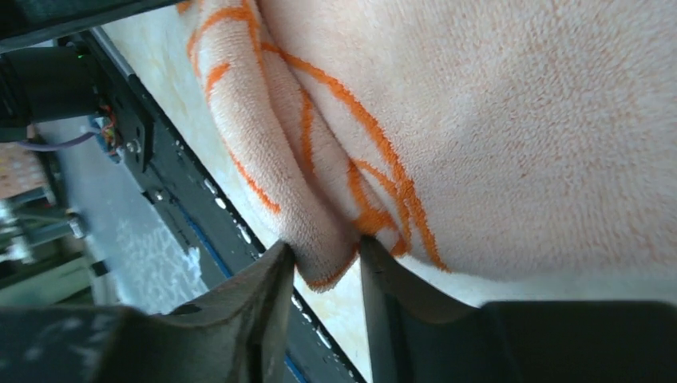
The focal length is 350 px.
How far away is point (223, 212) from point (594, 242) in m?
0.23

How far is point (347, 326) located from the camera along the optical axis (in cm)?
21.1

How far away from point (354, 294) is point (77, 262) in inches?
188.56

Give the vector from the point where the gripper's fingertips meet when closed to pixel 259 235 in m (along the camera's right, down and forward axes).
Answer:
(-0.053, 0.009, 0.096)

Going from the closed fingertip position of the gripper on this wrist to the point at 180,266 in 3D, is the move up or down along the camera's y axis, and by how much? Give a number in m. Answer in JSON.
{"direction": "down", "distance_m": 0.056}

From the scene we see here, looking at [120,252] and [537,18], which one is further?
[120,252]

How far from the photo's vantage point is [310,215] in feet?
0.45

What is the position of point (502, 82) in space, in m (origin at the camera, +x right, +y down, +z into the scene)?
(0.047, -0.032, 0.099)

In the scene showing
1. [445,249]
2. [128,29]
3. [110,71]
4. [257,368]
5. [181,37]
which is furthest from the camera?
[110,71]

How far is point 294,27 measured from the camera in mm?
137

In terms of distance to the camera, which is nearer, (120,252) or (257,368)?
(257,368)

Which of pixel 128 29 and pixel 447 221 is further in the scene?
pixel 128 29

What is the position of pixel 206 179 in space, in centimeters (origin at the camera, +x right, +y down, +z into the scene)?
(-10.3, -1.1, 26.8)

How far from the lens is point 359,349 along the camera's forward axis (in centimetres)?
21.1

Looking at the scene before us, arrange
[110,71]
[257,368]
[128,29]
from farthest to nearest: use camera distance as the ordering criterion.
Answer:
[110,71]
[128,29]
[257,368]

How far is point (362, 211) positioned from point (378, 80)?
0.170ft

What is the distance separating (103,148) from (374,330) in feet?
1.41

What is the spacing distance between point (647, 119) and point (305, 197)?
0.343ft

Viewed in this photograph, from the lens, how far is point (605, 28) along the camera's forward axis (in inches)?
3.19

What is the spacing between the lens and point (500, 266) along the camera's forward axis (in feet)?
0.40

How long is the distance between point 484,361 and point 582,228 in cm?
8.2

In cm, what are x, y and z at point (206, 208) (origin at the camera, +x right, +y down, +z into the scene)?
(-10.9, 1.2, 28.4)

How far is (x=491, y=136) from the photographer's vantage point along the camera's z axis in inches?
4.18

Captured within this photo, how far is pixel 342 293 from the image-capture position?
0.20 m

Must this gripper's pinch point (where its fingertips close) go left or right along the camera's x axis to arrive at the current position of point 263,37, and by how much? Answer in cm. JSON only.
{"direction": "left", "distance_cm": 2.7}

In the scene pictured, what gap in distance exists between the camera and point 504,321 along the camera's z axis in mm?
35

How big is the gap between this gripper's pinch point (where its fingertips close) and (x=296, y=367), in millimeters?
172
